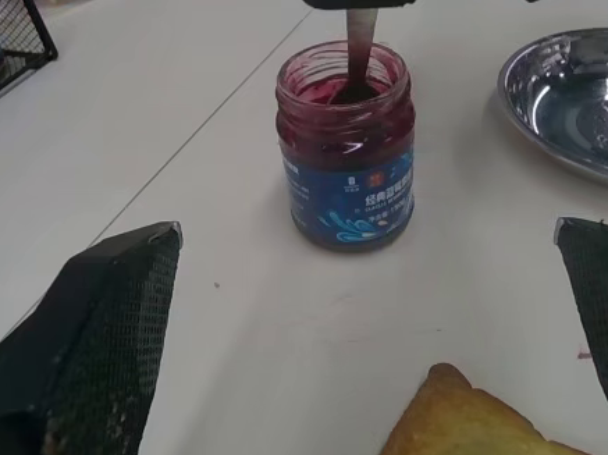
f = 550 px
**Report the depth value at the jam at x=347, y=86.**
Somewhere near 0.231 m.

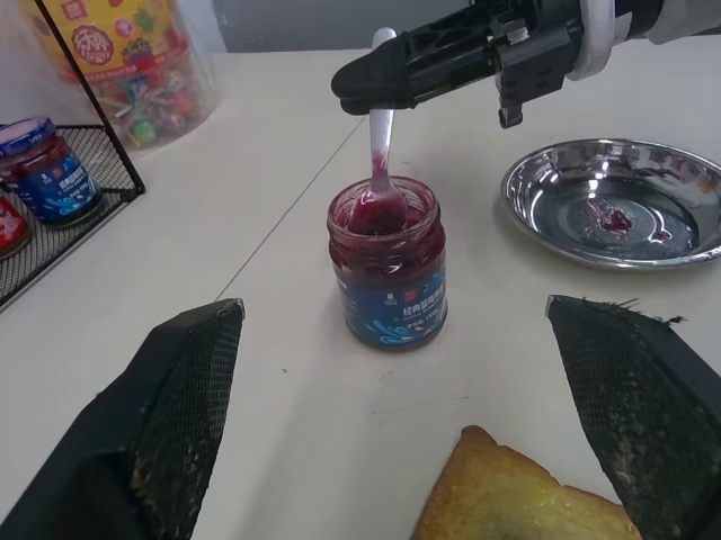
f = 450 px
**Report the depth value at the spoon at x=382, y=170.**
Somewhere near 0.221 m.

